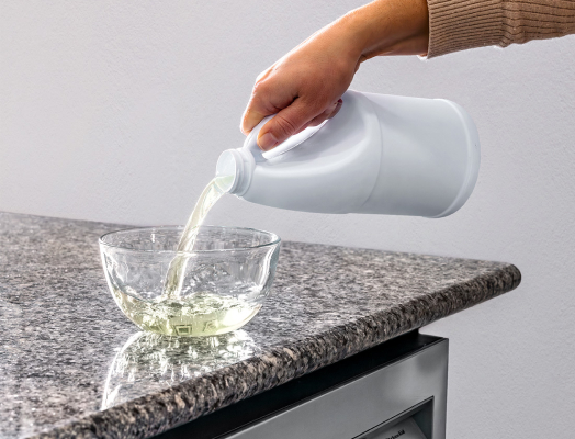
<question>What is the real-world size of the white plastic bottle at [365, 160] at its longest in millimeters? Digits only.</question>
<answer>285</answer>
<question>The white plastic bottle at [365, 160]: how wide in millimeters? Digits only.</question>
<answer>131</answer>
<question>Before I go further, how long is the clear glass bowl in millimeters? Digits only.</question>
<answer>158</answer>
